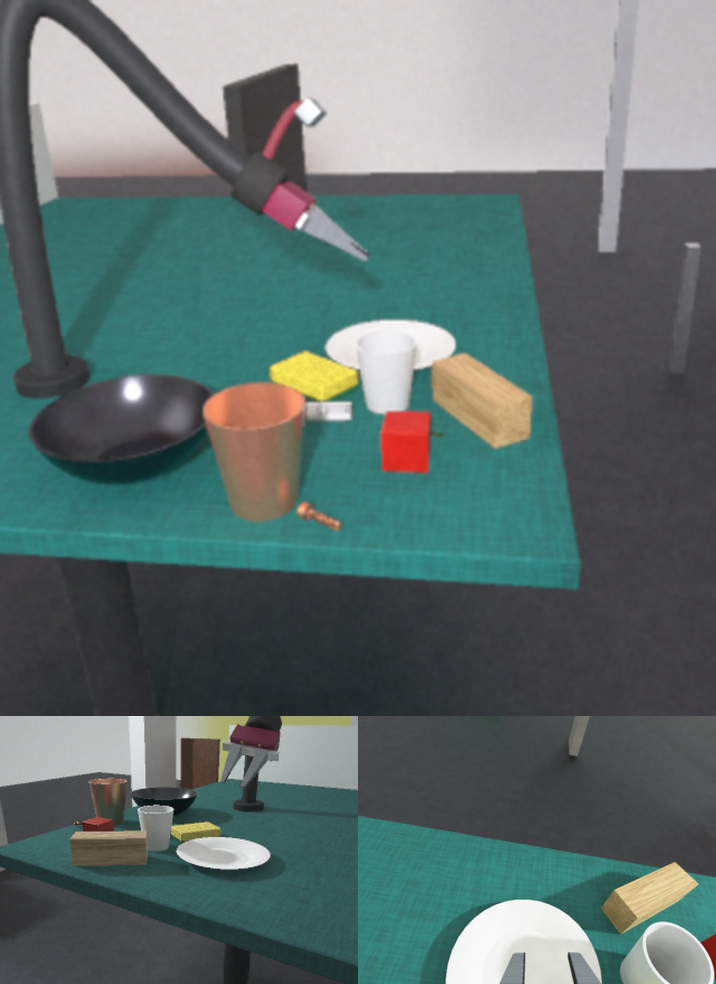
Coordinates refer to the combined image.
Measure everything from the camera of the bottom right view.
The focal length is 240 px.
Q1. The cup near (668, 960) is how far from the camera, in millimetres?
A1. 279 millimetres

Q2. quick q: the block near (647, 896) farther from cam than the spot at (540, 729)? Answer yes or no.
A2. no

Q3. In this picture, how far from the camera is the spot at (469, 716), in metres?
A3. 2.264 metres

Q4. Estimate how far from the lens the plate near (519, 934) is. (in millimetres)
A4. 298 millimetres

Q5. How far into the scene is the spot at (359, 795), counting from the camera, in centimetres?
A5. 131.3 centimetres

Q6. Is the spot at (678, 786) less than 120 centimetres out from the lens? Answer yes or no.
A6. no

